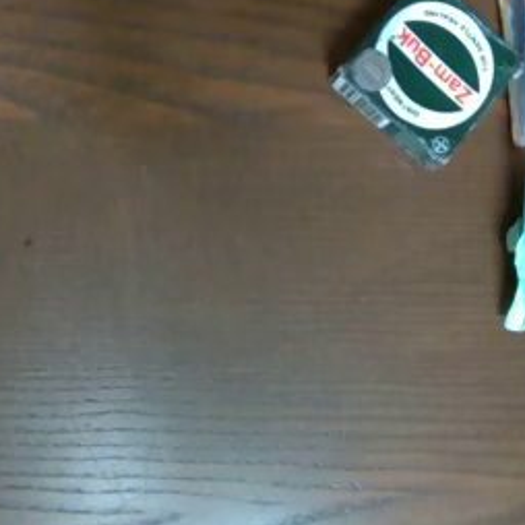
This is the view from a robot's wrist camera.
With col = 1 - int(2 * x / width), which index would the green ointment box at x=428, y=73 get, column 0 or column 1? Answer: Column 0.
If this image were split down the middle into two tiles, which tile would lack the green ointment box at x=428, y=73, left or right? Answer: Left.
